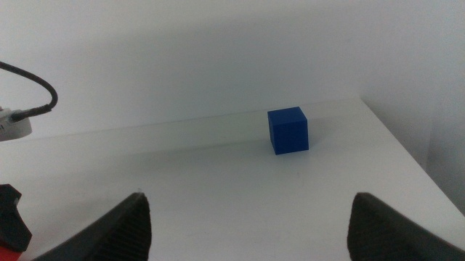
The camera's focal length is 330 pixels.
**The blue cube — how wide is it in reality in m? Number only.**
0.054

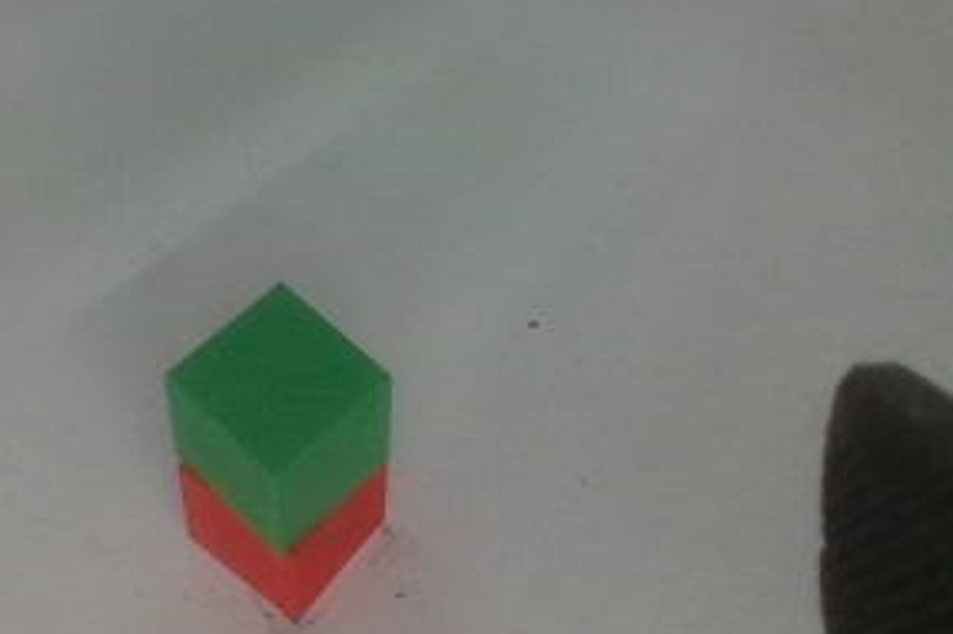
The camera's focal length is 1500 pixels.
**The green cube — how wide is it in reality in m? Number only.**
0.066

